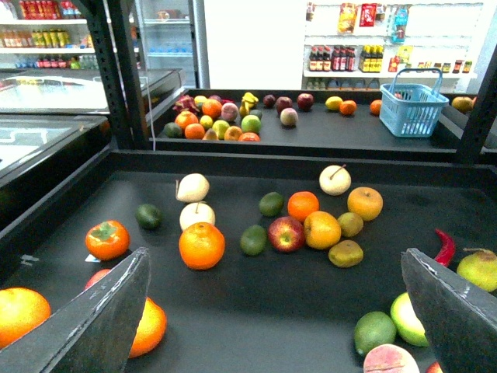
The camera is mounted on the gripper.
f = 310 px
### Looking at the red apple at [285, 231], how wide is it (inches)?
My estimate is 3.1 inches.

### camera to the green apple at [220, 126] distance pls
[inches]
Approximately 49.6 inches.

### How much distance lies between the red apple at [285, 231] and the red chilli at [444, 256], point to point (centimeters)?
About 33.6 centimeters, straight-line.

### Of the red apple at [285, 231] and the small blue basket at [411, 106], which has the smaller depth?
The red apple is nearer the lens.

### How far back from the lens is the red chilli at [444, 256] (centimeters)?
The camera is 64.2 centimeters from the red chilli at [444, 256].

